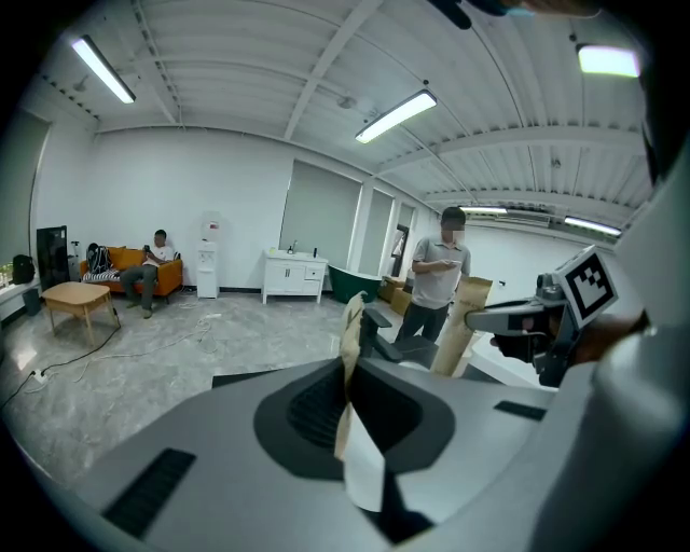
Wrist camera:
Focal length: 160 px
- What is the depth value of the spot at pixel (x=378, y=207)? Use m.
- approx. 3.68 meters
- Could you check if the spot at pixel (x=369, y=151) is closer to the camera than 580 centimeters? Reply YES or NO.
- YES
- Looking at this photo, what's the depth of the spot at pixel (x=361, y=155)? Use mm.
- approx. 2754 millimeters
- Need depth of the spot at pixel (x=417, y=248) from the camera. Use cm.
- approx. 129 centimeters
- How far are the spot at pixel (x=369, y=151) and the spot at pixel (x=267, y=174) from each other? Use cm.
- approx. 187 centimeters
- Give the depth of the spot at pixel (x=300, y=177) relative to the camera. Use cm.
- approx. 268 centimeters
